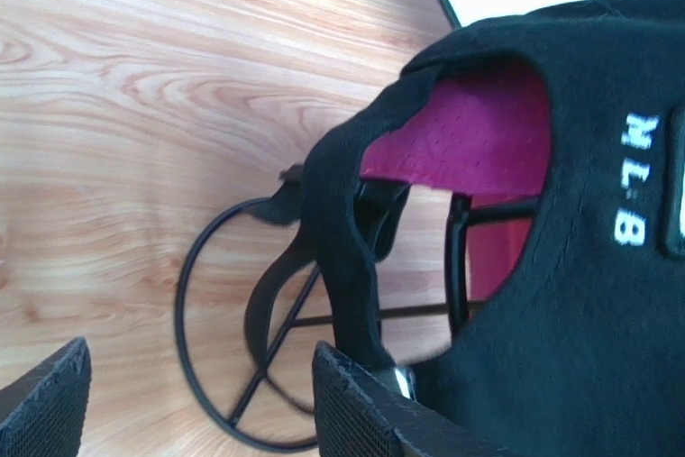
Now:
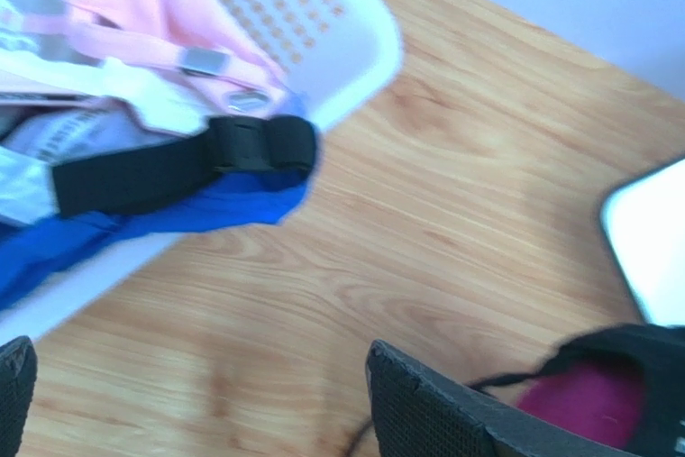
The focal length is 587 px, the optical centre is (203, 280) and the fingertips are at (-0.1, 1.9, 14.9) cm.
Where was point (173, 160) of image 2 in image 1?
out of view
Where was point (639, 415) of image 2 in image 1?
[548, 144]
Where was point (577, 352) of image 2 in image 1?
[434, 69]
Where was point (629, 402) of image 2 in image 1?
[527, 127]
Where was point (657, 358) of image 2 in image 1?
[552, 48]
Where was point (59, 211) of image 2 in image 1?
out of view
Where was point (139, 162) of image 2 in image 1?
out of view
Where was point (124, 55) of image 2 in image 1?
out of view
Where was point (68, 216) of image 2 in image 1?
out of view
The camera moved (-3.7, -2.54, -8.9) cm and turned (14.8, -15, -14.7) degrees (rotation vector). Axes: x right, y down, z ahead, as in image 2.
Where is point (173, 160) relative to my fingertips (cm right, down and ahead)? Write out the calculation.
Match in image 1: out of view, so can't triangulate
Depth: about 21.7 cm
Right of the camera = (x - centre x) * depth / focal length = (173 - 203) * 21.7 / 587 = -1.1 cm
Down from the camera = (y - centre y) * depth / focal length = (160 - 280) * 21.7 / 587 = -4.4 cm
From the fingertips = (right, down, depth) - fingertips = (-1.1, -4.4, 21.7) - (-0.1, 1.9, 14.9) = (-1.0, -6.3, 6.8) cm
Between the fingers? no
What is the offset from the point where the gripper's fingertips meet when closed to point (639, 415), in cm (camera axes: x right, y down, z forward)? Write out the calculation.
Match in image 1: (548, 144)
Lens distortion: small
Corrected for the turn = (548, 144) rotated by (-14.8, 15, 14.7) degrees = (804, 418)
Parallax in x = 804 - 639 = 165 px
Pixels from centre = 804 - 203 = 601 px
Depth = (focal length * move right - pixels from centre * move ahead) / parallax = (587 * (-3.7) - 601 * (-8.9)) / 165 = (-2171.9 - (-5348.9)) / 165 = 3177 / 165 = 19.3 cm
Right of the camera: about 14.6 cm
Down from the camera: about 4.5 cm
From the fingertips = (right, down, depth) - fingertips = (14.6, 4.5, 19.3) - (-0.1, 1.9, 14.9) = (14.7, 2.6, 4.4) cm
Between the fingers? no
